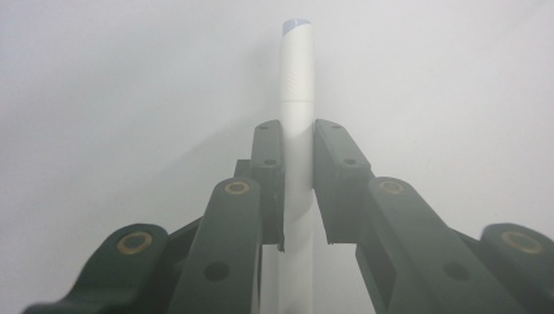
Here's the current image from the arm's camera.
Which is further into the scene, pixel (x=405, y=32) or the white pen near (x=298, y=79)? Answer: Pixel (x=405, y=32)
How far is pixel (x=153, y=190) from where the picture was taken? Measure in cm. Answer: 11.8 centimeters
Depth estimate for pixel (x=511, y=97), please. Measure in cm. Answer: 13.3 centimeters
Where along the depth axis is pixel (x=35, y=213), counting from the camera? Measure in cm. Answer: 11.3 centimeters
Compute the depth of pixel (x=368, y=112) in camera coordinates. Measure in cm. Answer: 12.7 centimeters
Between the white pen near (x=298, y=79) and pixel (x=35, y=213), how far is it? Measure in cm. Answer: 11.8 centimeters
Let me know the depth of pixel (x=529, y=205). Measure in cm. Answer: 13.2 centimeters
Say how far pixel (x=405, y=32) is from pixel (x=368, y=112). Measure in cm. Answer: 4.2 centimeters
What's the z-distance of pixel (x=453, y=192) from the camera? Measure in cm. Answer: 12.9 centimeters
